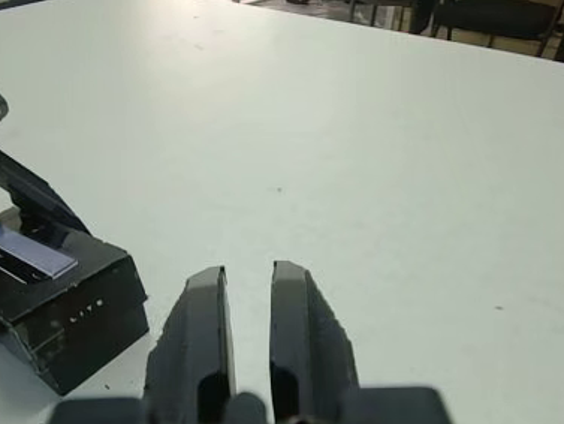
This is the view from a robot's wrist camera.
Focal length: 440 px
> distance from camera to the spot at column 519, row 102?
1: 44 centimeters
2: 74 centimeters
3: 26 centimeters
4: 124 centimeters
1: 44 centimeters
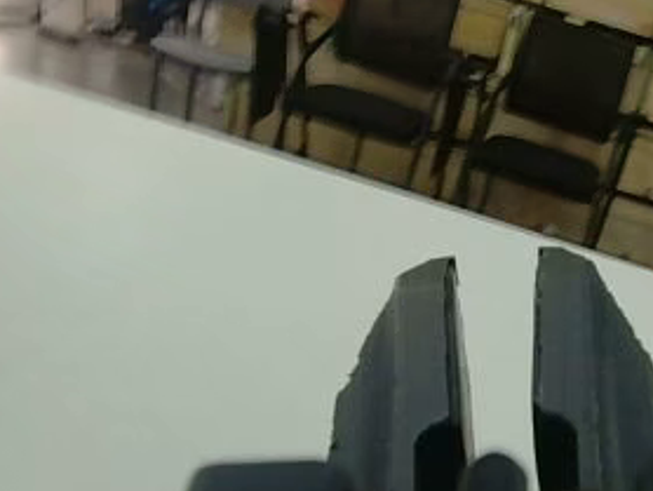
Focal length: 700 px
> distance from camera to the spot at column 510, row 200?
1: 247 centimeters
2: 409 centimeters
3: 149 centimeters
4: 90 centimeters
1: 247 centimeters
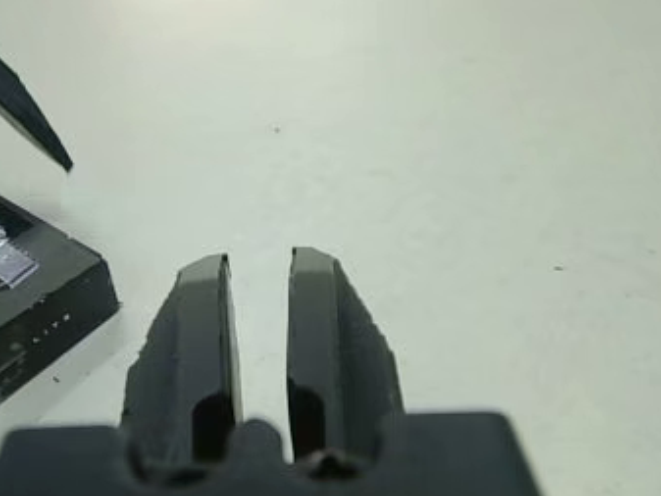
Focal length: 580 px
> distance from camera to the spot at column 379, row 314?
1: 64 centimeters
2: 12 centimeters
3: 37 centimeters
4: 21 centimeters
4: 21 centimeters
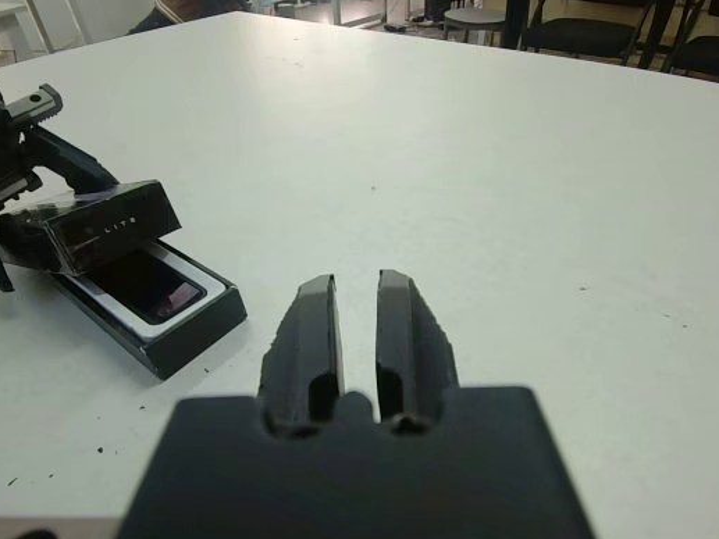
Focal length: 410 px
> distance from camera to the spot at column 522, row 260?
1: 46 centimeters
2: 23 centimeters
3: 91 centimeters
2: 23 centimeters
